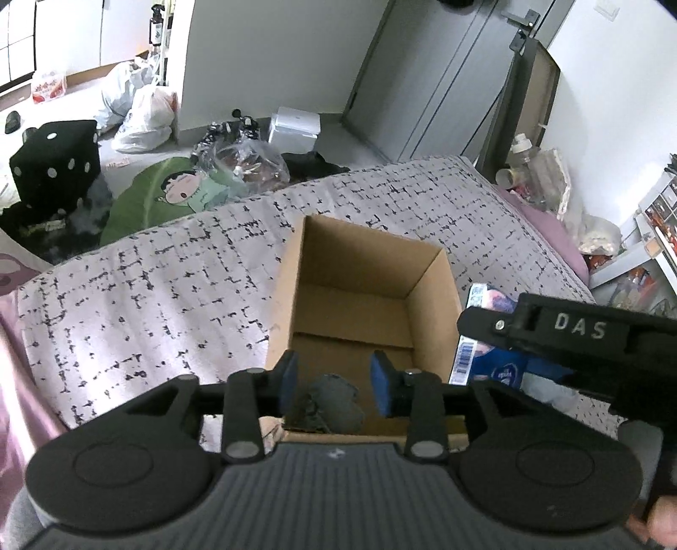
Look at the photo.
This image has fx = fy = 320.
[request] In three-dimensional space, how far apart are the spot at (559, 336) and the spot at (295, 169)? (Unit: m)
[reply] 1.189 m.
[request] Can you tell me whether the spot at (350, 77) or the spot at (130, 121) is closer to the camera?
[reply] The spot at (130, 121).
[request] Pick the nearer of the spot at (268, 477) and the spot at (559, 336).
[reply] The spot at (268, 477).
